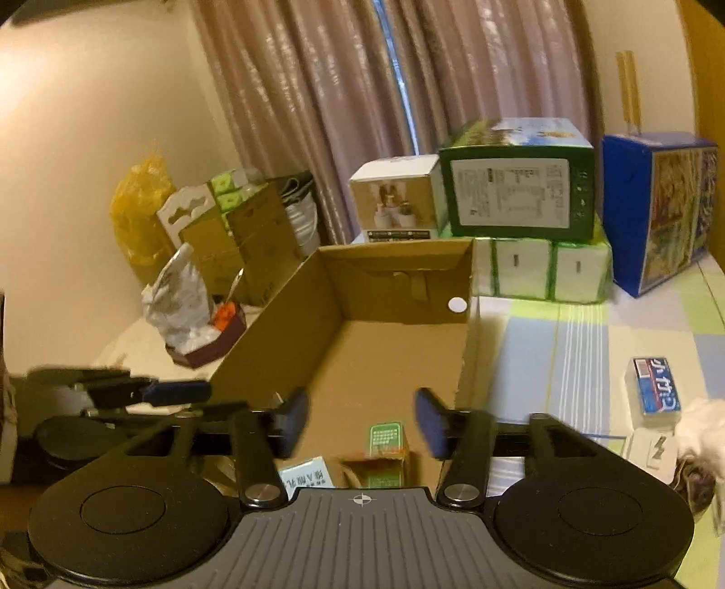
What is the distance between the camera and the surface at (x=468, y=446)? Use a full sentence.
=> The distance between the lens and the surface at (x=468, y=446) is 7.4 cm.
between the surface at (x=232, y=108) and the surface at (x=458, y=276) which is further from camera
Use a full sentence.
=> Of the surface at (x=232, y=108) and the surface at (x=458, y=276), the one with the larger depth is the surface at (x=232, y=108).
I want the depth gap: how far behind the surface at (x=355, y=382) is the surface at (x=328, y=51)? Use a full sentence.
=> The surface at (x=328, y=51) is more remote from the camera than the surface at (x=355, y=382) by 76.0 cm.
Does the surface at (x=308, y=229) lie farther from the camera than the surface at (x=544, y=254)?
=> yes
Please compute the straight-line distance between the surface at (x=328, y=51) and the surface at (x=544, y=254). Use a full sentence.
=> distance from the surface at (x=328, y=51) to the surface at (x=544, y=254) is roughly 139.1 cm
